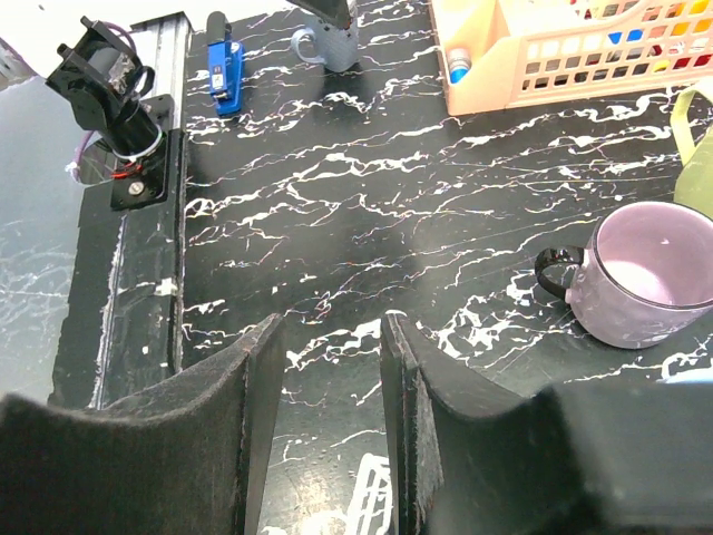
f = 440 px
pixel (604,205) minus pixel (183,509) depth: 0.35 meters
pixel (70,135) minus pixel (457,214) depth: 0.18 meters
sensor-to-pixel (574,26) distance: 0.42 meters
